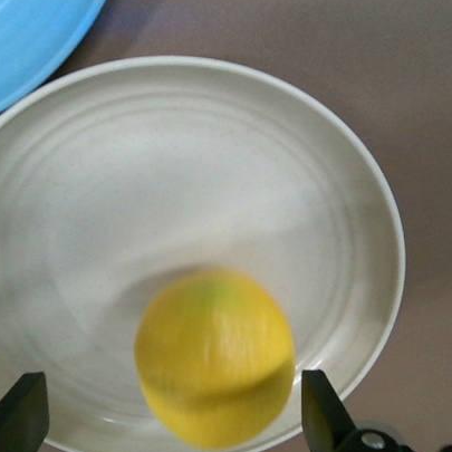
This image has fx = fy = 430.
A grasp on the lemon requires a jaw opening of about 71 mm.
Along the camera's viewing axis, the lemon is 177 mm out.
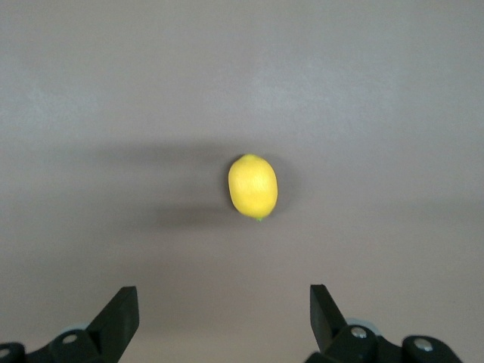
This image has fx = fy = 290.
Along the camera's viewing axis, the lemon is 341 mm out.
